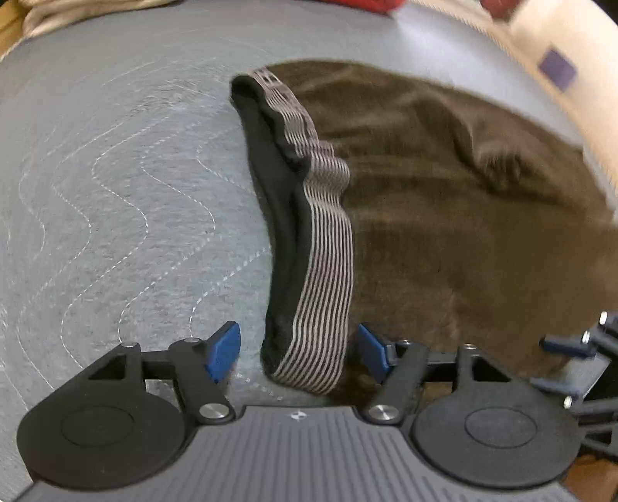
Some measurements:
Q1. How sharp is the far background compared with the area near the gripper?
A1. The far background is blurrier.

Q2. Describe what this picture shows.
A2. A black robotic gripper with blue fingertips is positioned over a dark brown cloth with a striped band, lying on a grey surface with wavy stitched lines.

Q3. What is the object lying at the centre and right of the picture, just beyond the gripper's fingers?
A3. It is a piece of dark brown fabric with a striped edge, possibly a garment.

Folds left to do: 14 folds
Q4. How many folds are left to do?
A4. 14 folds

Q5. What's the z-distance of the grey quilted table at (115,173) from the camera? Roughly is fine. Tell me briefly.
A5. 23 cm from the camera.

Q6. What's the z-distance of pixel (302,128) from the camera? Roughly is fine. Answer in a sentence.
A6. The depth is 25 cm.

